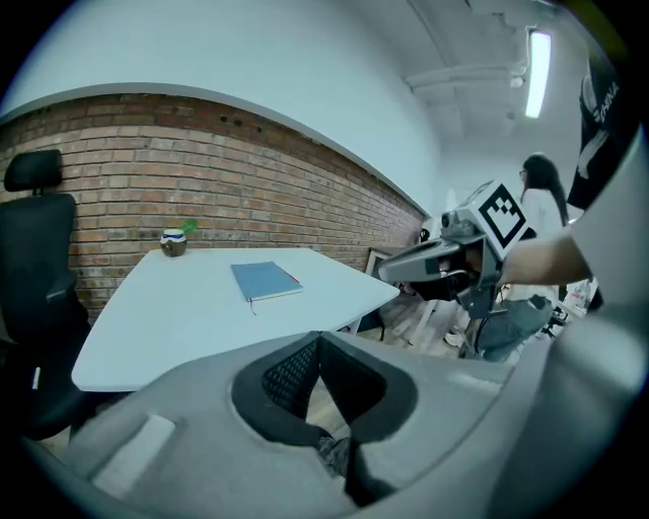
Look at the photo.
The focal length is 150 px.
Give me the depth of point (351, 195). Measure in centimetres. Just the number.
121.8
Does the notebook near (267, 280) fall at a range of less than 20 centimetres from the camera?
No
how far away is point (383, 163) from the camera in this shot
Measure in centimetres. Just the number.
116.3
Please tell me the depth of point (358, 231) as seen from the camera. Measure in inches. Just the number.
55.8
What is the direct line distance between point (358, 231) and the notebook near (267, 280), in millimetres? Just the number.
1166
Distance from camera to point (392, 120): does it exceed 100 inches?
No
